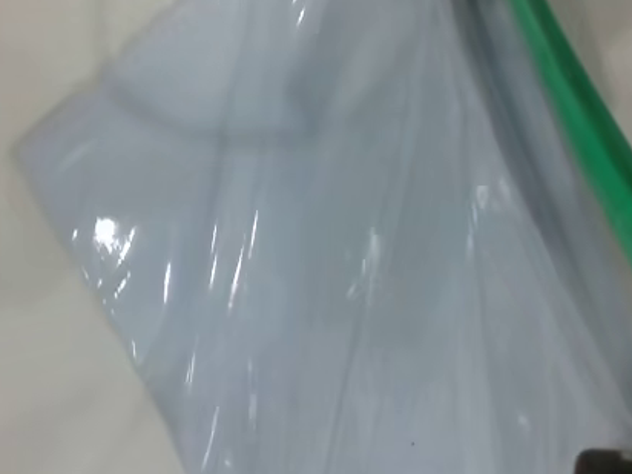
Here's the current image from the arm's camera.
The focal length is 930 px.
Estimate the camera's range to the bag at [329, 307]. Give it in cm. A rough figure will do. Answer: Somewhere near 33cm.
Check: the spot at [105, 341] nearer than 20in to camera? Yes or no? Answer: yes
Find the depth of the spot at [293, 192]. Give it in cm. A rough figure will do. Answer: Approximately 35cm.
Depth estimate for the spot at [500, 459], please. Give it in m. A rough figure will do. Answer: Looks like 0.30m.
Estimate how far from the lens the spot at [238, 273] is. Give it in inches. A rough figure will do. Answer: Somewhere near 14in.
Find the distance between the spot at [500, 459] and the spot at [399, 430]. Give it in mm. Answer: I'd say 35mm.
